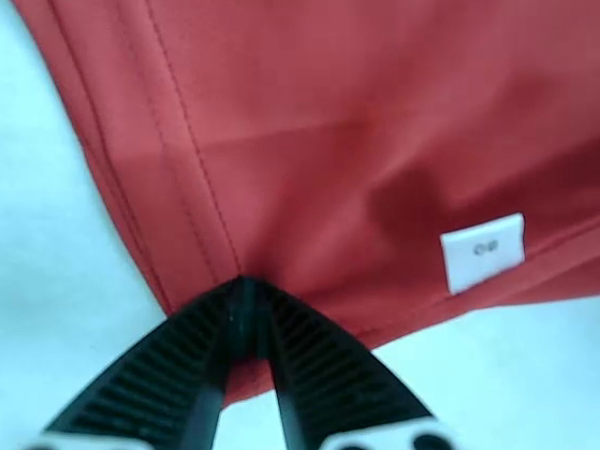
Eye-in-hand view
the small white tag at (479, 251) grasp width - 1.9 cm.
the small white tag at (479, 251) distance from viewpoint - 12.1 cm.
